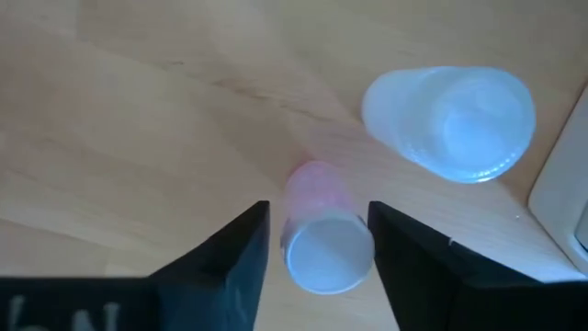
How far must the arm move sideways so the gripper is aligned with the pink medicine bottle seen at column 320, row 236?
0.3 centimeters left
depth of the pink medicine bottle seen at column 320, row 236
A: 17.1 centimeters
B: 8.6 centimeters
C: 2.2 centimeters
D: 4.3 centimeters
B
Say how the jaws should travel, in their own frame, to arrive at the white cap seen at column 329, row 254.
0.0 centimeters right, then 0.0 centimeters down, then 2.3 centimeters back
